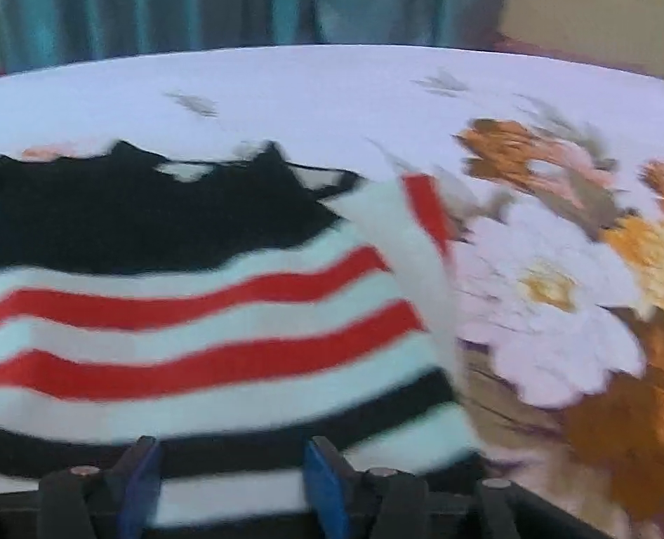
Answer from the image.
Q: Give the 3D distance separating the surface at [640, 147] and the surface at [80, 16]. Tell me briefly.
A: Just about 145.5 centimeters.
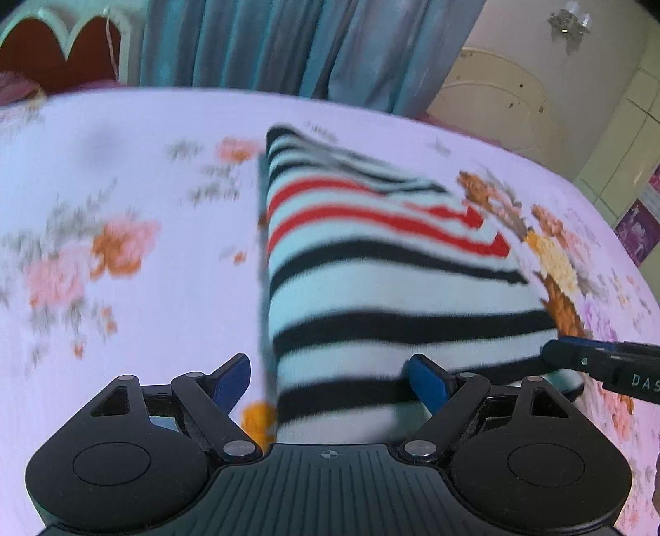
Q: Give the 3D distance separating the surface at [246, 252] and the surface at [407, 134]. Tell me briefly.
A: Just about 42.7 centimeters.
